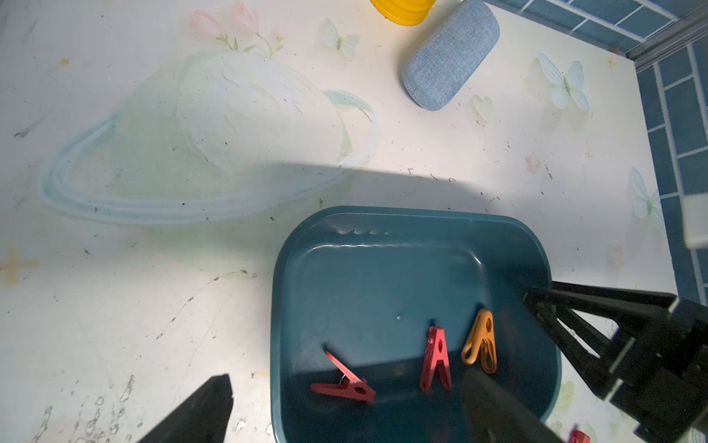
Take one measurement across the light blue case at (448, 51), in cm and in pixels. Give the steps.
Actual size ≈ 5.8 cm
Endpoints: (431, 36), (472, 72)
Size in pixels = √((472 − 431)² + (72 − 36)²) = 55 px
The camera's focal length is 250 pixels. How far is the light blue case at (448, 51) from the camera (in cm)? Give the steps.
Depth = focal length × actual size ÷ size in pixels = 250 × 5.8 ÷ 55 = 26.4 cm
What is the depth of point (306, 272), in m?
0.22
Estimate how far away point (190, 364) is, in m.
0.19
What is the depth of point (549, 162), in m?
0.35
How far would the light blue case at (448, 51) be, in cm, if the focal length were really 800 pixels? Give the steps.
Depth = focal length × actual size ÷ size in pixels = 800 × 5.8 ÷ 55 = 84.4 cm
